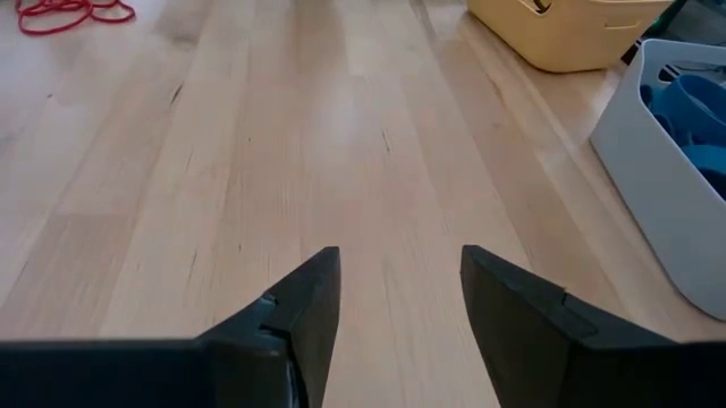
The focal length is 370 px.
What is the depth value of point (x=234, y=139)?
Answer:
26.9 centimeters.
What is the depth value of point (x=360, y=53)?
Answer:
37.4 centimeters.
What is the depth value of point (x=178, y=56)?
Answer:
33.3 centimeters.
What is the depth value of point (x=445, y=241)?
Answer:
23.2 centimeters.
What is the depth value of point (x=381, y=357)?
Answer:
18.1 centimeters.
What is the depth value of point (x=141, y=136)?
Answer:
26.0 centimeters.
